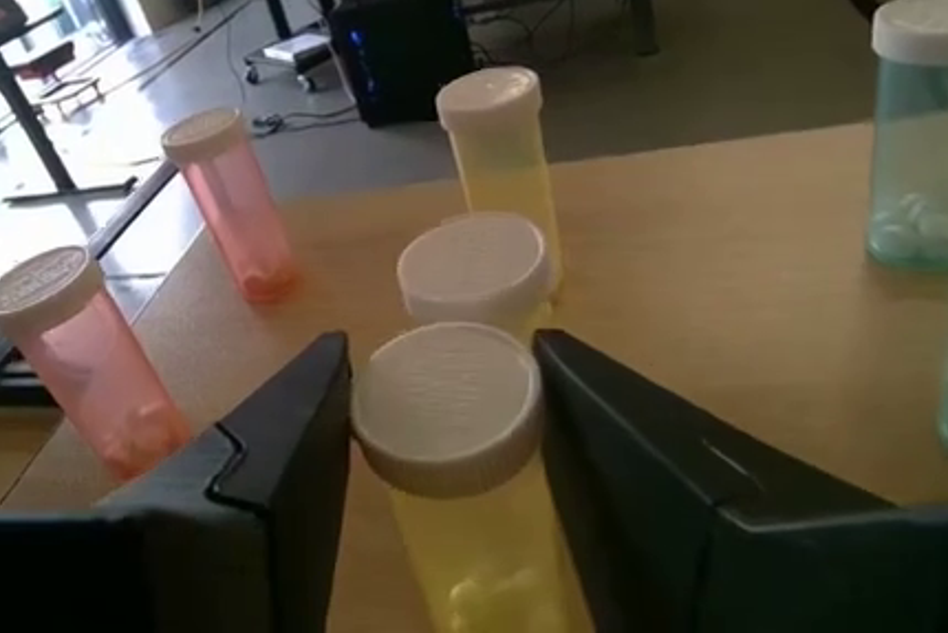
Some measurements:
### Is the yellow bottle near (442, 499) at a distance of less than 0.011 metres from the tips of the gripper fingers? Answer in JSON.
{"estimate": false}

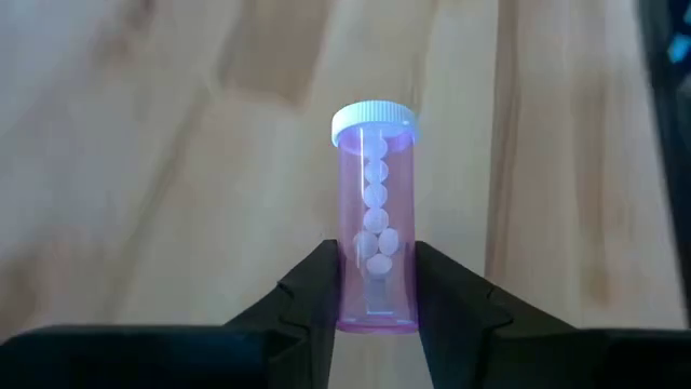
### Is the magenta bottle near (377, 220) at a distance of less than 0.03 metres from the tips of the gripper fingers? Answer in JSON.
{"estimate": true}

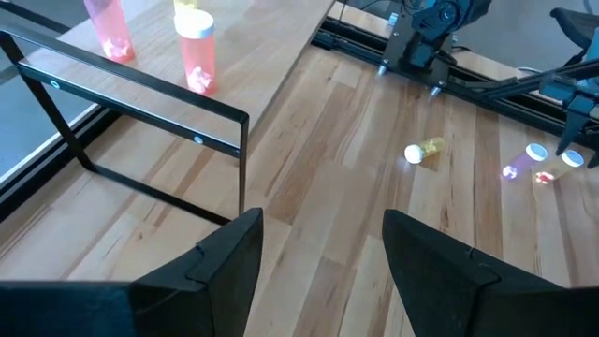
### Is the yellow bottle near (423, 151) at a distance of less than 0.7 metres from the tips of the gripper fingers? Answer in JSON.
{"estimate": true}

